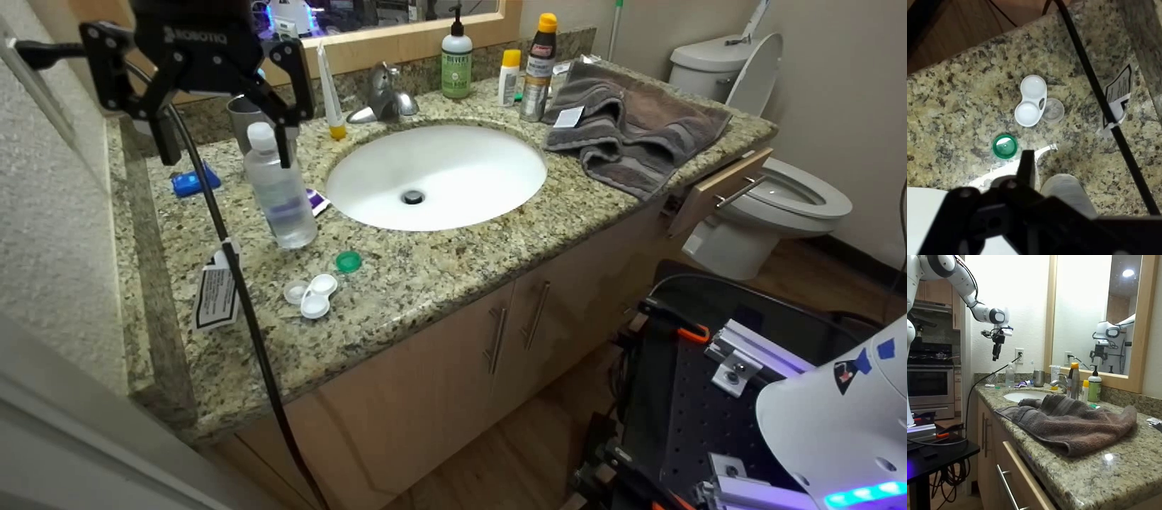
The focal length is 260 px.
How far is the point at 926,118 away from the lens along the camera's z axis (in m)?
0.323

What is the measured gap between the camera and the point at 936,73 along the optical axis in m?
0.315

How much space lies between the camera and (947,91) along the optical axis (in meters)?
0.318

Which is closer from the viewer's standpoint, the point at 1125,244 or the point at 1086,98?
the point at 1125,244

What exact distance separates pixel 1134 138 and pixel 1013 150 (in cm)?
15.6

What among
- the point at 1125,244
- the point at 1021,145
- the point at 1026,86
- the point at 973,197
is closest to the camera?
the point at 1125,244

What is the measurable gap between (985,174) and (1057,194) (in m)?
0.104

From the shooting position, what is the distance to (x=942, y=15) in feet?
3.688

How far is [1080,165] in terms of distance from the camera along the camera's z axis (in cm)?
33.4

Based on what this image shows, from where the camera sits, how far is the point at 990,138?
327 millimetres

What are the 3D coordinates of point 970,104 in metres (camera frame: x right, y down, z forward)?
(-0.076, -0.027, 0.320)

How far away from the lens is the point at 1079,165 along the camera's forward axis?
0.334 m

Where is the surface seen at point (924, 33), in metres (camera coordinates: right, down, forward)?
(-0.456, -0.392, 1.137)

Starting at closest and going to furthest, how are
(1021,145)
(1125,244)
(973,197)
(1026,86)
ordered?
1. (1125,244)
2. (973,197)
3. (1026,86)
4. (1021,145)

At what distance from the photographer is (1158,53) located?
0.828 feet

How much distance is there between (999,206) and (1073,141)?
227mm

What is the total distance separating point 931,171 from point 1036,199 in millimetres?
265

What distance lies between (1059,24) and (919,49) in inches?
39.61

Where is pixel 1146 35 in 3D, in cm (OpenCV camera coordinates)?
(11.6, -9.7, 26.3)

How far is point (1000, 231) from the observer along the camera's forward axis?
11.6cm

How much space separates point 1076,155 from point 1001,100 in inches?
4.63

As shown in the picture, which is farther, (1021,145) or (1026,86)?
(1021,145)

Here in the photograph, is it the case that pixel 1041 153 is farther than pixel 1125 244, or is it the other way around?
pixel 1041 153
